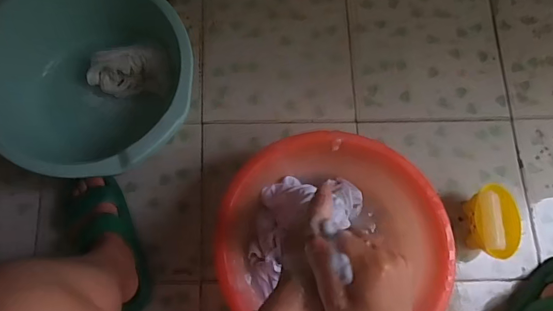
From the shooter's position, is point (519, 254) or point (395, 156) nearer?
point (395, 156)

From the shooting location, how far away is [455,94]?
84.5 cm

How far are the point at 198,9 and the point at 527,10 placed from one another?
68.4 cm

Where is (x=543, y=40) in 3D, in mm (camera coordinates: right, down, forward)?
(537, -231, 904)

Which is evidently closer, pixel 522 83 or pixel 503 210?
pixel 503 210

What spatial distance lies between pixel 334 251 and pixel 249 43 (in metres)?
0.584

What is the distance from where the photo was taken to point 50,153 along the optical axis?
666 mm

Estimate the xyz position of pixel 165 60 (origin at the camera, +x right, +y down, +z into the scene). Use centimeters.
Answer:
(-21.2, -17.9, 73.8)

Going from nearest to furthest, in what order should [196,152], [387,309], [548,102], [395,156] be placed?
1. [387,309]
2. [395,156]
3. [196,152]
4. [548,102]

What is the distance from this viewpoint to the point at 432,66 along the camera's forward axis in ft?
2.802

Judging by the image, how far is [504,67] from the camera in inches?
34.34

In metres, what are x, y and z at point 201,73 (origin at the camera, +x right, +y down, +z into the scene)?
(-0.153, -0.164, 0.799)

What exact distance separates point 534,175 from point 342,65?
16.24 inches

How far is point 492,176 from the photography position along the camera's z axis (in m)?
0.804

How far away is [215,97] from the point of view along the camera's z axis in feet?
2.571

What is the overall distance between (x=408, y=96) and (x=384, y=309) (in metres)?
0.585

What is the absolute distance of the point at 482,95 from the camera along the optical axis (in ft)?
2.791

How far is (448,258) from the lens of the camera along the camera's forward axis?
25.10 inches

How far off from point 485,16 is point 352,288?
783 mm

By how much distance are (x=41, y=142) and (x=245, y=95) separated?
0.386m

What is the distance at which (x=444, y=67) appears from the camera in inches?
33.79

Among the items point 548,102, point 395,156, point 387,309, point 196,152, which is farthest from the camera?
point 548,102
